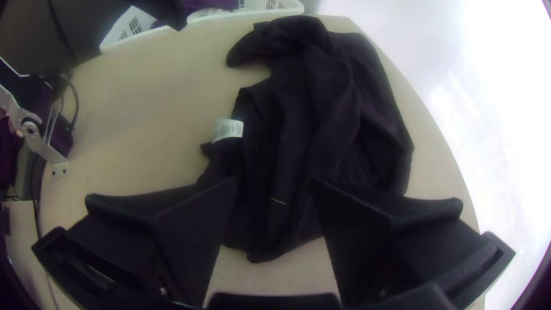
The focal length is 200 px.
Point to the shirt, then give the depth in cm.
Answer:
(316, 115), 21.4 cm

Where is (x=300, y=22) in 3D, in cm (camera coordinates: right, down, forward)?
(4.1, -18.3, 29.4)

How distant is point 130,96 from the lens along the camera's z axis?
25.5cm

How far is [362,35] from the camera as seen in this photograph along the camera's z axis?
386 mm

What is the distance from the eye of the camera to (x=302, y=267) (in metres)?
0.17

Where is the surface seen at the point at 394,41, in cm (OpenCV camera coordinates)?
(34.5, -26.5, 45.7)

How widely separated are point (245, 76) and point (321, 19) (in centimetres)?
29.1

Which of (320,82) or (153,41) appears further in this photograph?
(153,41)

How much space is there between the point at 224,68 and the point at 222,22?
0.17 m

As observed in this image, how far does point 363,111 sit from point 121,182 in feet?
1.03

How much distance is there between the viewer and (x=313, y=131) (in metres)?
0.20

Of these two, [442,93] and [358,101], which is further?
[442,93]

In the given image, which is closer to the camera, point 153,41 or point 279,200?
point 279,200

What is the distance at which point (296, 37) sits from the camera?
30.1 centimetres

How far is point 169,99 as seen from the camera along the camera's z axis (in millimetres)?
258

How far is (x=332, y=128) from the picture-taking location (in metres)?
0.20

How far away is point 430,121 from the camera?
291 millimetres

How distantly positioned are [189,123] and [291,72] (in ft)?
0.52
